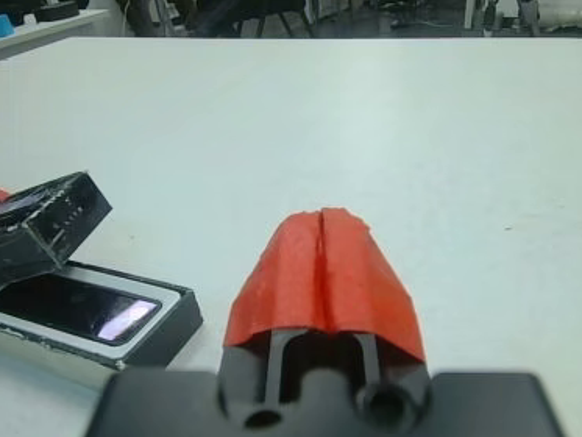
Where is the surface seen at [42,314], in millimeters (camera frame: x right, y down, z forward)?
(-110, 43, 211)

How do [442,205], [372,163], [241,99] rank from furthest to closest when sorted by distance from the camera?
[241,99], [372,163], [442,205]

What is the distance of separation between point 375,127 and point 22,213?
286 millimetres

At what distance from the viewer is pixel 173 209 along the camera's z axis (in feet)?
1.066

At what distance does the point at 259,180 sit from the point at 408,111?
0.177 metres

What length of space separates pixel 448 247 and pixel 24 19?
1272 millimetres

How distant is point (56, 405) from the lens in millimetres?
190

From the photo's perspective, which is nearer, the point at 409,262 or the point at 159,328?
the point at 159,328

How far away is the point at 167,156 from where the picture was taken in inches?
16.20

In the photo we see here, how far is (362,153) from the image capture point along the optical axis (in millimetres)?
369

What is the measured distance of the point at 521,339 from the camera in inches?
7.27

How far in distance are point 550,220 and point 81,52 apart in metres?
0.842

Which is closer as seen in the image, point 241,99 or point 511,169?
point 511,169

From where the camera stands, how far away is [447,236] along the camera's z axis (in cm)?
25.8

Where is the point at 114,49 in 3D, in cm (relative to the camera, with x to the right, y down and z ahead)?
(-30.4, -29.1, 85.9)

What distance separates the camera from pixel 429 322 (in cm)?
20.0

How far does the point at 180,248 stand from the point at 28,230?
0.275 ft

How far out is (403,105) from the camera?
0.457m

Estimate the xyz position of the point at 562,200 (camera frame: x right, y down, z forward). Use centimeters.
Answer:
(16.5, -1.1, 27.7)

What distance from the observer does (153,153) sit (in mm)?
419

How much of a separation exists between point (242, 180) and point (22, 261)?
164 millimetres

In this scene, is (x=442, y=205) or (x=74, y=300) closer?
(x=74, y=300)

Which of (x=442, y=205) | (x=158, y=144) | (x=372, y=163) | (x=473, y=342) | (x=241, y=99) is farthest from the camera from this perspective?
(x=241, y=99)
